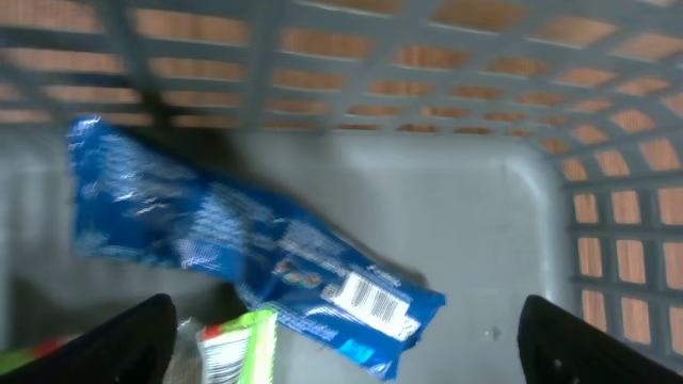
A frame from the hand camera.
**Question:** Should the operator aim the camera further right or left to push the pale green packet near (236, 342) out of the frame sooner?
A. right B. left
**Answer:** A

**Question:** Suppose the robot wants the pale green packet near (236, 342) dead centre in its view. Should it rotate the camera right or left?
A. right B. left
**Answer:** B

